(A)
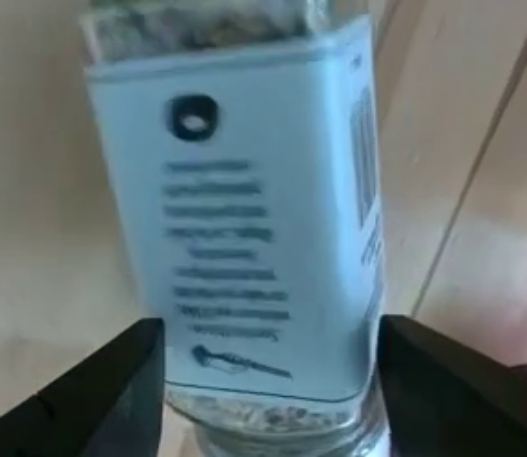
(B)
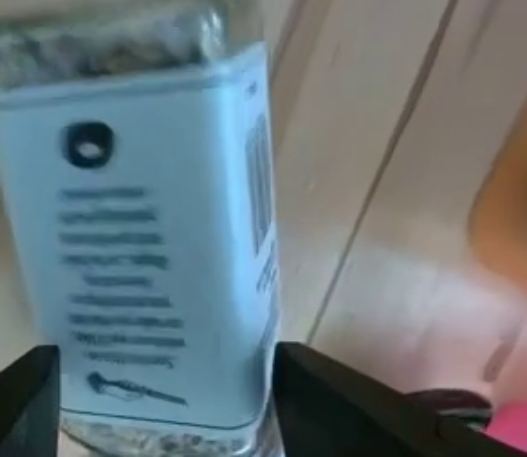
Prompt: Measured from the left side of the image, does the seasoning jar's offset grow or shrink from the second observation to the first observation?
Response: grow

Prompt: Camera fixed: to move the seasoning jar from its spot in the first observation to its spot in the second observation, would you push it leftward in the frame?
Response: yes

